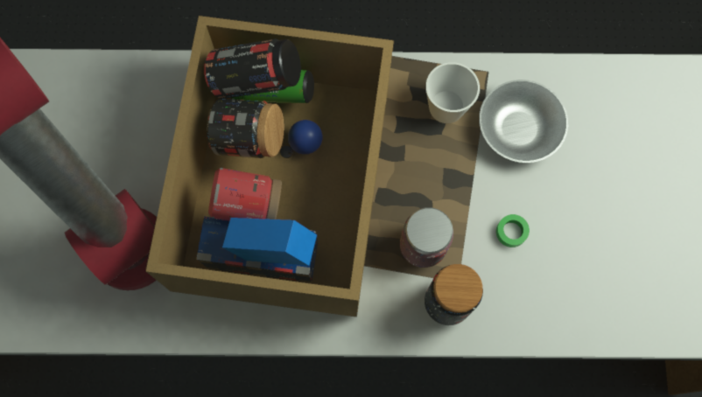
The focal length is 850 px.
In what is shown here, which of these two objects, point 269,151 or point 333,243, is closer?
point 269,151

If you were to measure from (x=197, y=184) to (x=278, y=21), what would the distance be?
1.20 meters

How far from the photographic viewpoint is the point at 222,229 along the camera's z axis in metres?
1.27

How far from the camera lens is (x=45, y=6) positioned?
2.48m

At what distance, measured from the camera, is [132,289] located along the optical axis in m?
1.33

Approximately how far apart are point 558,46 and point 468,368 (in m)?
0.96

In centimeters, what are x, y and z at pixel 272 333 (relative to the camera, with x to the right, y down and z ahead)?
(-12.3, 21.3, 133.1)

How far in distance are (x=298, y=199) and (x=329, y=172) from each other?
0.07 metres

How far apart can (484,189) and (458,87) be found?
0.18 metres

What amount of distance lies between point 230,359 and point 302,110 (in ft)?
3.24

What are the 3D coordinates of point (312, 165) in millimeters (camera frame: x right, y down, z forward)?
(-65, -54, 1403)

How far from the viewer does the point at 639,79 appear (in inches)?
57.18

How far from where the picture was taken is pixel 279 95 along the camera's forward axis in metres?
1.36

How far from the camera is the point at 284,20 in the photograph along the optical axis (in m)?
2.47

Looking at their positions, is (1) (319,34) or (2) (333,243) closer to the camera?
(1) (319,34)

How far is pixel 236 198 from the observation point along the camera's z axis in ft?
4.00

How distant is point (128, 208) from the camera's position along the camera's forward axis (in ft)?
4.04

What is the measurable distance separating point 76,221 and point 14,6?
5.170ft

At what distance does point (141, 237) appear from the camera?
1.24 metres

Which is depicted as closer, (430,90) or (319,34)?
(319,34)

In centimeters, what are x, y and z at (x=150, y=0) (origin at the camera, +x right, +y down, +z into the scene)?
(-59.1, -58.3, 248.6)
